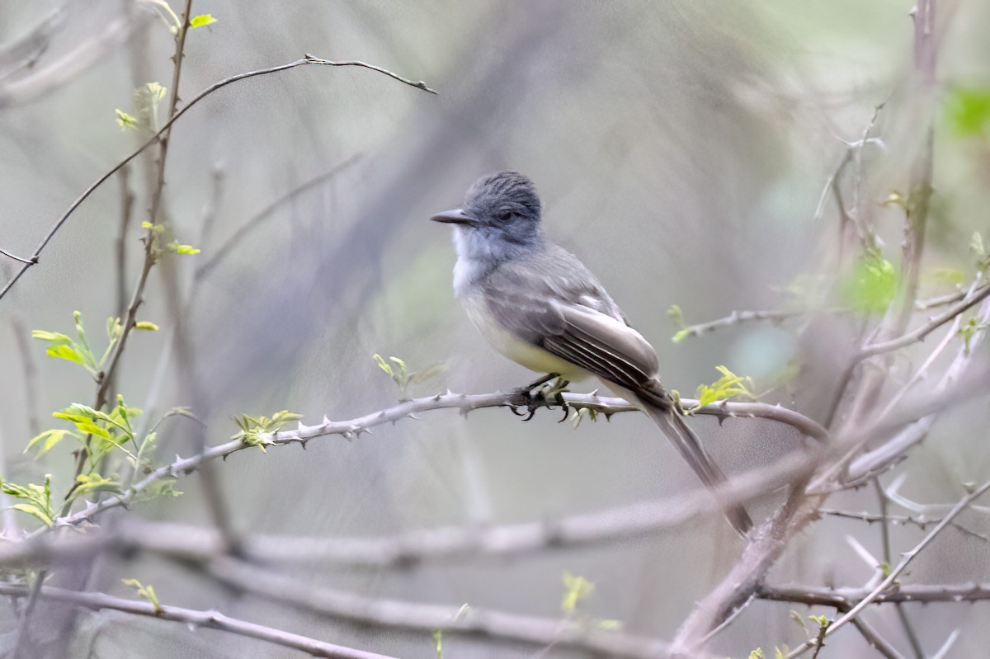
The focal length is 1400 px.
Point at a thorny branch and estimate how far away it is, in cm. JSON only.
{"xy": [415, 410], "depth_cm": 44.4}
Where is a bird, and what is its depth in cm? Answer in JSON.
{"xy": [558, 311], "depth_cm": 56.1}
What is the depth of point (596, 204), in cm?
57.9
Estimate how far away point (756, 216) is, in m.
0.561
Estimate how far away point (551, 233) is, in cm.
60.2
